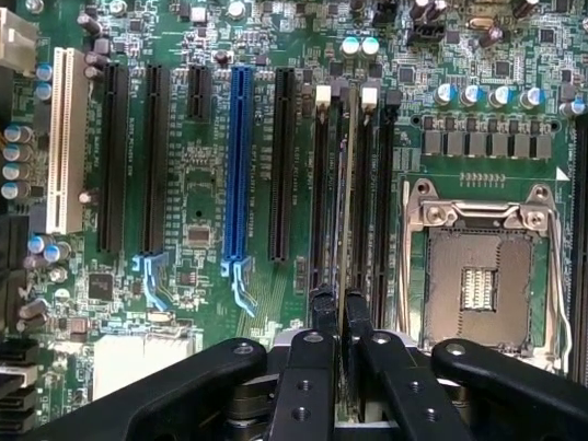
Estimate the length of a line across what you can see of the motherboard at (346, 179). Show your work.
Real size ≈ 27.5 cm
Endpoints: (10, 203), (575, 163)
Size in pixels = √((575 - 10)² + (203 - 163)²) = 566 px
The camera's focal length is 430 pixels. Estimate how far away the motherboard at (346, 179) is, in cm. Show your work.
Distance = focal length · real size / size in pixels = 430 · 27.5 / 566 = 20.9 cm
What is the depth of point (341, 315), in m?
0.140
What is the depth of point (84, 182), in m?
0.209
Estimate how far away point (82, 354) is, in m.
0.210
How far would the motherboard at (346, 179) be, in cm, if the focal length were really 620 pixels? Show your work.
Distance = focal length · real size / size in pixels = 620 · 27.5 / 566 = 30.1 cm
